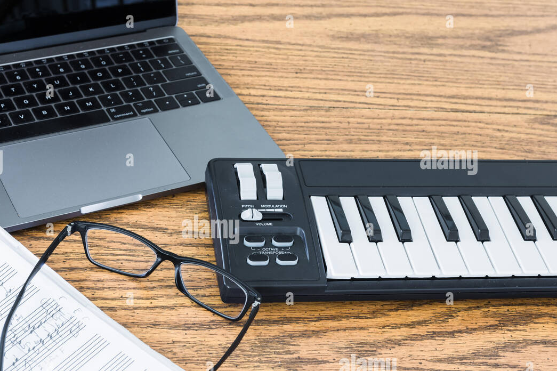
### Give the 3D distance separating the white piano key at <332, 244> and the black piano key at <339, 219>.
23 millimetres

### How far should the jaws open to grab the white piano key at <332, 244>?
17 millimetres

### Does the black piano key at <339, 219> stretch wider than 20 millimetres? Write 1 for yes and 0 for no.
0

### What is the distance between the camera and the black piano key at <339, 219>?
608 millimetres

